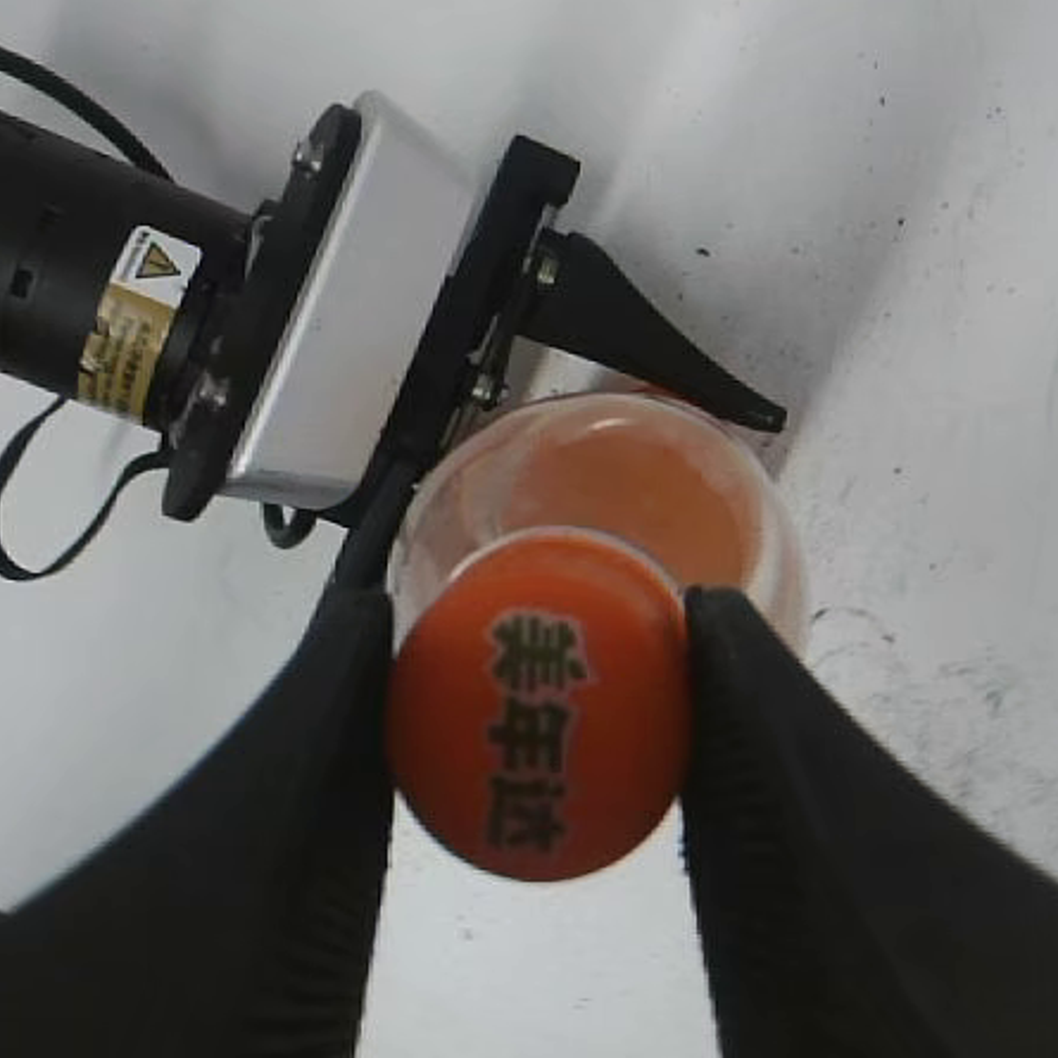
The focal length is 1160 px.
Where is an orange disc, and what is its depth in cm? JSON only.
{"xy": [540, 695], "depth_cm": 10.6}
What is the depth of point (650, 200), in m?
0.335
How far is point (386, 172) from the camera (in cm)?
19.6
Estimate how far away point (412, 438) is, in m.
0.259
